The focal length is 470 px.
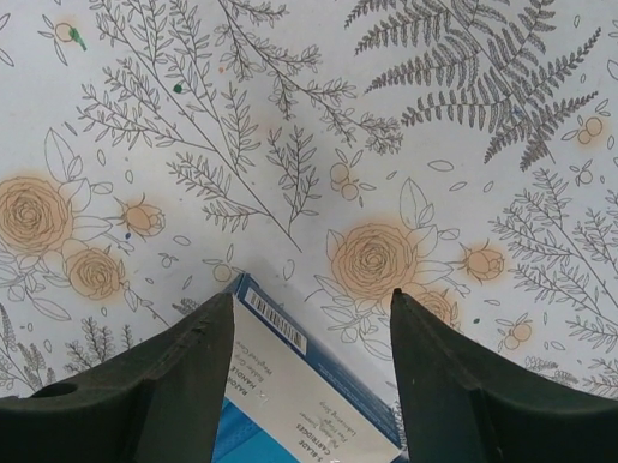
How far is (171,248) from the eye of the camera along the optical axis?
236 mm

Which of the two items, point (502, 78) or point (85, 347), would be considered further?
point (85, 347)

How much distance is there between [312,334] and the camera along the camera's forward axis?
246 mm

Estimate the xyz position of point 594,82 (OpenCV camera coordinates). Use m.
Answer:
(0.135, -0.071, 0.221)

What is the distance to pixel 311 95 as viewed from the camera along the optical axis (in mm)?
222

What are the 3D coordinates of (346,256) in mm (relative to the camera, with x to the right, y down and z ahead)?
(19, 13, 238)

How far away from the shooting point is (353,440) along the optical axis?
219mm

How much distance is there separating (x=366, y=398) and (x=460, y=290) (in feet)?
0.240

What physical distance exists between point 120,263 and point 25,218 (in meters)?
0.050

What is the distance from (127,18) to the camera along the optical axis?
0.704 ft

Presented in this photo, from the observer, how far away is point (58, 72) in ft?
0.719

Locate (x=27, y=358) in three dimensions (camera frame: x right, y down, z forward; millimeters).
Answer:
(-149, 67, 248)

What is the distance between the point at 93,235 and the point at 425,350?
0.624 feet

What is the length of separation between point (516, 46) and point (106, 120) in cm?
19.5

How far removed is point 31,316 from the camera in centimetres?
24.3

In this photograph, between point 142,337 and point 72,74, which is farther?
point 142,337

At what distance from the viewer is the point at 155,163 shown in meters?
0.228

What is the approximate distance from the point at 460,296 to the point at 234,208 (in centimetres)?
12.4

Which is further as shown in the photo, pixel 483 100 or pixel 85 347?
pixel 85 347

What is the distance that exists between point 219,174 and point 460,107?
119 mm

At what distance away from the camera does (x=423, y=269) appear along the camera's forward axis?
0.239m
